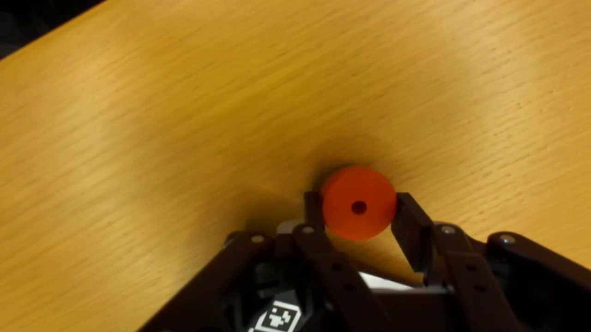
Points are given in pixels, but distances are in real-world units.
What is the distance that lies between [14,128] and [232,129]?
0.10 meters

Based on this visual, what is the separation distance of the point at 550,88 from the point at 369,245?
11.9 centimetres

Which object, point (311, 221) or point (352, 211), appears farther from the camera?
point (352, 211)

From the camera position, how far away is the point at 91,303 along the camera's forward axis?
19.1 cm

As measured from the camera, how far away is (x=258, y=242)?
11.6 cm

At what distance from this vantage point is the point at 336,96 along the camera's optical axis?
0.531ft

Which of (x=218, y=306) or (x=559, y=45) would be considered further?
(x=559, y=45)

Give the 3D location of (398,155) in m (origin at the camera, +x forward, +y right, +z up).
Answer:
(0.172, 0.052, 0.007)

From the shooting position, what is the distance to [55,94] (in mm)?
155

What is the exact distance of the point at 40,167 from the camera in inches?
6.52

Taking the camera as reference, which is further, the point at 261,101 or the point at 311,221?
the point at 261,101

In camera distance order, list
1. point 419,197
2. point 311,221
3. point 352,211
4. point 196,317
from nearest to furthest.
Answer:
point 196,317, point 311,221, point 352,211, point 419,197

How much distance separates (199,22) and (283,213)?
0.10 metres

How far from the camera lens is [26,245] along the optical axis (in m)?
0.18

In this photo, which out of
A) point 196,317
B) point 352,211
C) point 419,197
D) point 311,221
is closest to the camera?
point 196,317

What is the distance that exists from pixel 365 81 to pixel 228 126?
0.07m

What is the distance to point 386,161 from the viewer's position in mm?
173

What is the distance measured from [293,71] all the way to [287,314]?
0.403 ft

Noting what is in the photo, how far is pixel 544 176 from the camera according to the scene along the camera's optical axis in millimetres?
180

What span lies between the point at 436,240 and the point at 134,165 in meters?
0.14

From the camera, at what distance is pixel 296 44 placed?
6.05 inches

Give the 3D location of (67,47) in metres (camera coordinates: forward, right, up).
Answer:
(0.150, -0.101, 0.053)

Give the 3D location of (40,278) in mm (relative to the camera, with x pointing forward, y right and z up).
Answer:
(184, -139, -60)
